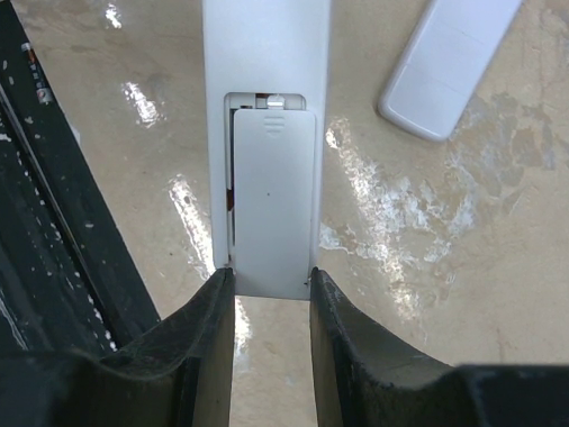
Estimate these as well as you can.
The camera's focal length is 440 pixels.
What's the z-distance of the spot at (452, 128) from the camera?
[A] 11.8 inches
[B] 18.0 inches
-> A
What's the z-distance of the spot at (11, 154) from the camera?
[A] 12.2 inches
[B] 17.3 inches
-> A
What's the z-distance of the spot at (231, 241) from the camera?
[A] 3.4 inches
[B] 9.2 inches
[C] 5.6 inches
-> C
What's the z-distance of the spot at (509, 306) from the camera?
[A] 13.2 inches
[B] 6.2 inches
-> A
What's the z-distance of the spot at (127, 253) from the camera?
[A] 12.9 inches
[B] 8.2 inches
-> A
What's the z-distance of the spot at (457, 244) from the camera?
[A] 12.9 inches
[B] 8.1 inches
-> A
